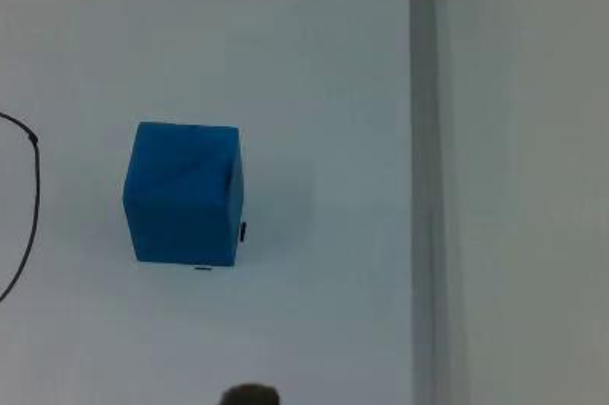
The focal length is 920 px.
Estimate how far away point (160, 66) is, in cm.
55.7
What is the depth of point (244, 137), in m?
0.519
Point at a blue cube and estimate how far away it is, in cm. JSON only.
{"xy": [188, 192], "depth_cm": 42.7}
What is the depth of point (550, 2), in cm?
60.2
